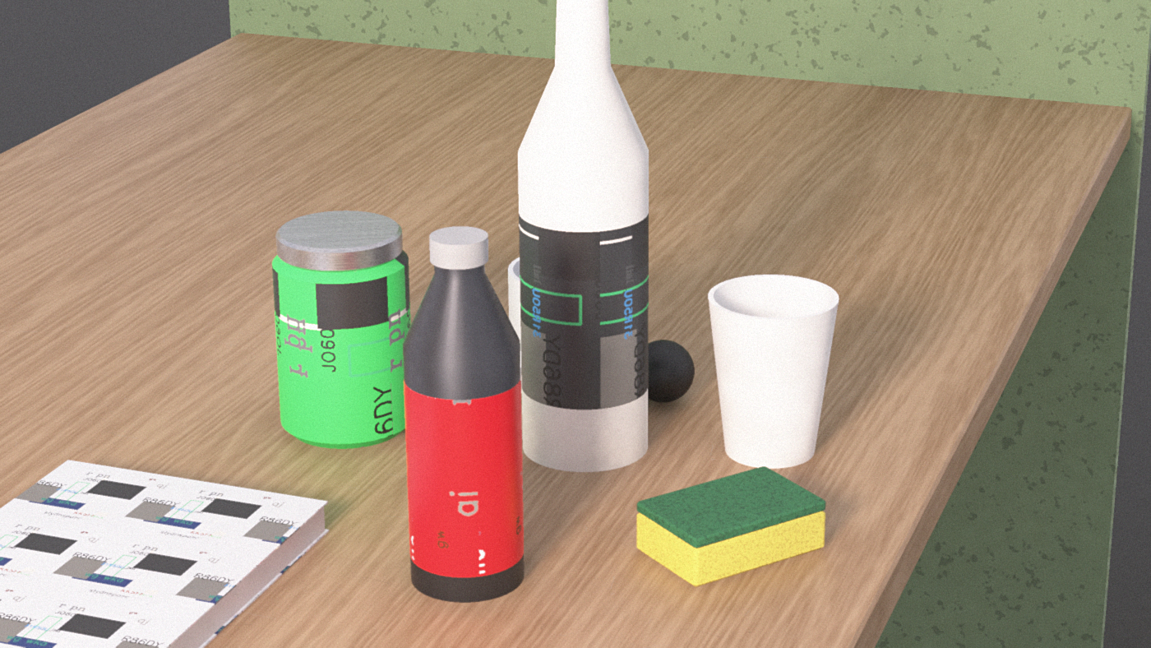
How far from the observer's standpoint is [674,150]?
2.036 m

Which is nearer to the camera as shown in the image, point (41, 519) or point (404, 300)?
point (41, 519)

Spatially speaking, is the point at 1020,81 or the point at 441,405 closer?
the point at 441,405

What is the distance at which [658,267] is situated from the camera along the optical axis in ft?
5.774

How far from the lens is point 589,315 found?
1.387 metres

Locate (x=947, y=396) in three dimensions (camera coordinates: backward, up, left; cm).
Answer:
(-152.7, -4.6, -23.6)

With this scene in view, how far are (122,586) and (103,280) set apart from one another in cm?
53.3

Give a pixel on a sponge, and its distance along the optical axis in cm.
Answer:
(730, 525), 128.5 cm

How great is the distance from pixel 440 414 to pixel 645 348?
223mm

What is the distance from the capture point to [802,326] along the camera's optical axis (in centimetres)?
138.5

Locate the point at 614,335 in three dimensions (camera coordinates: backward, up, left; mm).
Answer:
(-1396, -7, -23)

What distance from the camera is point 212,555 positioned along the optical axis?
1281 millimetres

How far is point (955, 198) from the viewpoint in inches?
75.11

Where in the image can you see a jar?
(341, 327)

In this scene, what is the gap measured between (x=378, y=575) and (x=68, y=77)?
3.885 meters

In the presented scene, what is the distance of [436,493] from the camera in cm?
124.9

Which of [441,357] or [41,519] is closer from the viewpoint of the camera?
[441,357]

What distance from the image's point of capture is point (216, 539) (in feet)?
4.264

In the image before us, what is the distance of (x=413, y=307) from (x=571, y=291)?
32.4 centimetres
